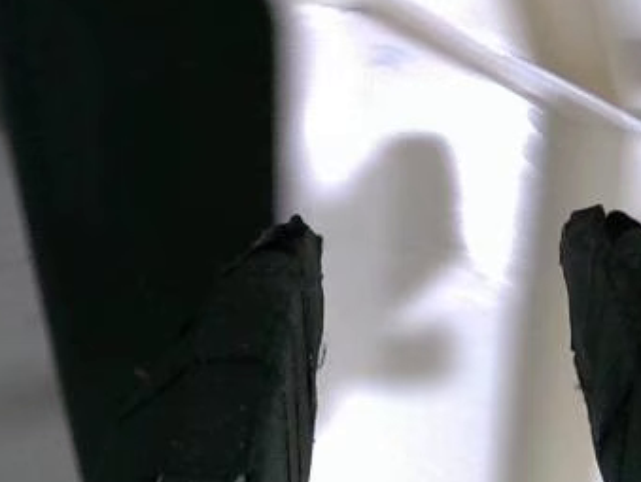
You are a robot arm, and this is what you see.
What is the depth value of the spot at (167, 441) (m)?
0.066
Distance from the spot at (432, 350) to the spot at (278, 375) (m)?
0.129
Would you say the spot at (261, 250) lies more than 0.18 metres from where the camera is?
No.
